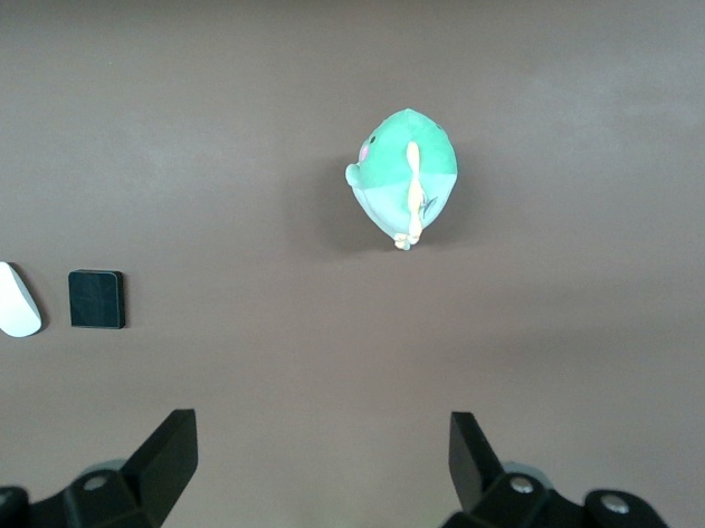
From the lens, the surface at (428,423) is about 0.65 metres away.
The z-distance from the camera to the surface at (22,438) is 0.67 metres.
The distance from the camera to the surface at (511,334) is 0.63 metres.
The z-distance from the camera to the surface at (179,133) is 0.60 metres.
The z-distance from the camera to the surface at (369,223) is 0.61 metres.
